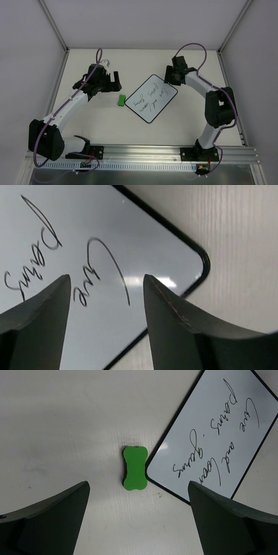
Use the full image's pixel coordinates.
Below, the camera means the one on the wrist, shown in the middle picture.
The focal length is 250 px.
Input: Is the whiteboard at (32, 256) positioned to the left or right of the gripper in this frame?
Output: left
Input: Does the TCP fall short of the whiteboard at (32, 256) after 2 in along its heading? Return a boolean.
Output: true
